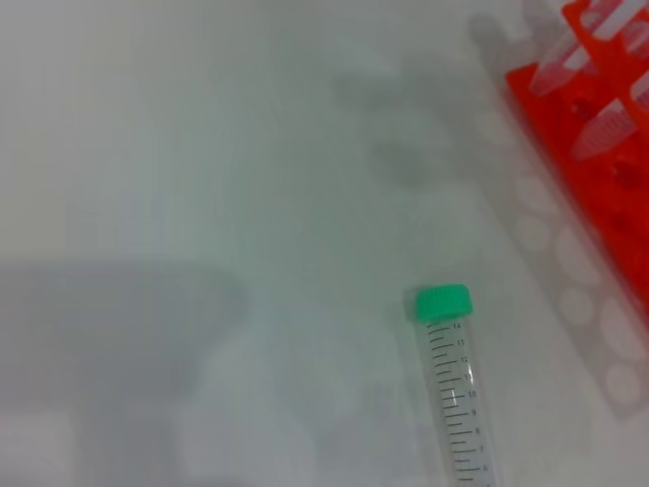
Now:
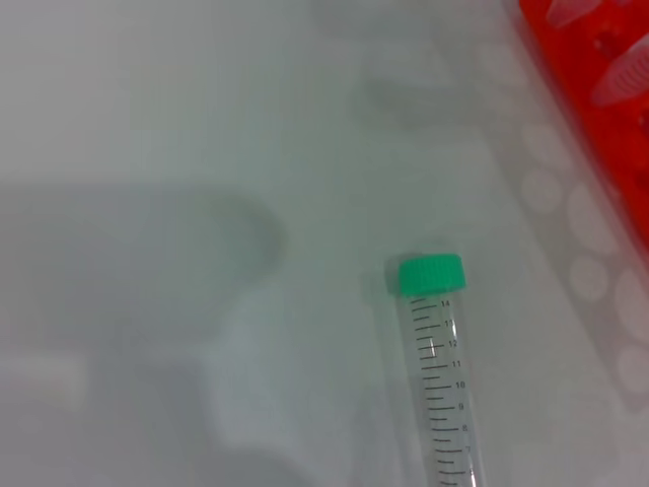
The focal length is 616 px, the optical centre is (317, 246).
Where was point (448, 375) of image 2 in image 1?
[462, 387]
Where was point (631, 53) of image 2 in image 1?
[601, 116]
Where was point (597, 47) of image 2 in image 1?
[573, 111]
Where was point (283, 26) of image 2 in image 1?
[312, 101]
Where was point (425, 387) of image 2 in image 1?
[442, 397]
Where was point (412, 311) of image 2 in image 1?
[428, 334]
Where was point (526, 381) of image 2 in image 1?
[528, 394]
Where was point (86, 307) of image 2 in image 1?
[162, 332]
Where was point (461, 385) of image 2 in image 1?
[473, 394]
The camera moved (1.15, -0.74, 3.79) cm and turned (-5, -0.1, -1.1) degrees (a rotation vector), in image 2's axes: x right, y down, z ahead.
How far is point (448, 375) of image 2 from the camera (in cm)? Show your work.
Same point in image 1: (462, 387)
Lens distortion: small
With the camera's turn undone = (462, 387) rotated by (5, 0.1, 1.1) degrees = (459, 334)
Parallax in y = 334 − 375 = -41 px
Pixels from centre = 334 − 246 = 88 px
Depth = (focal length × move down − pixels from centre × move ahead) ÷ parallax = (616 × (-0.74) − 88 × 3.79) ÷ (-41) = (-455.84 − 333.52) ÷ (-41) = -789.36 ÷ (-41) = 19.3 cm
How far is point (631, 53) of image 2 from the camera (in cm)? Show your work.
Same point in image 1: (601, 116)
Lens distortion: small
With the camera's turn undone = (601, 116) rotated by (5, 0.1, 1.1) degrees = (612, 64)
Parallax in x = 612 − 631 = -19 px
Pixels from centre = 612 − 317 = 295 px
Depth = (focal length × move right − pixels from centre × move ahead) ÷ parallax = (616 × 1.15 − 295 × 3.79) ÷ (-19) = (708.4 − 1118.05) ÷ (-19) = -409.65 ÷ (-19) = 21.6 cm
